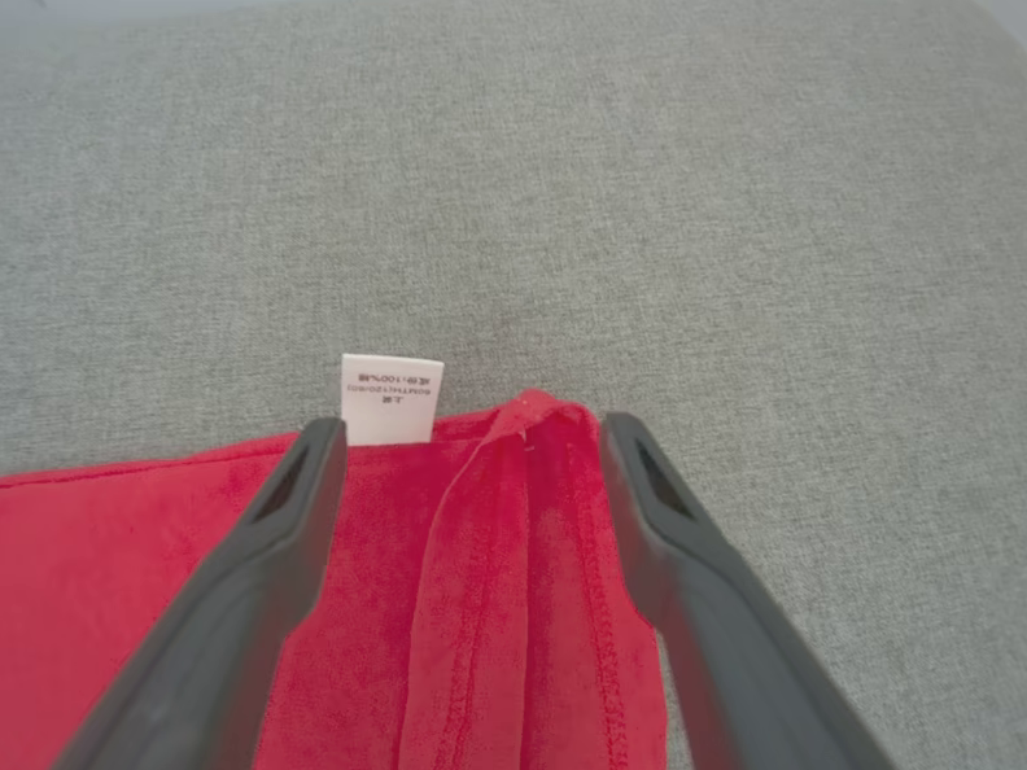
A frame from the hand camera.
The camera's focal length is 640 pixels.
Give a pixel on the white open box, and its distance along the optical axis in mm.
I don't see a white open box.

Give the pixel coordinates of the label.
(393, 396)

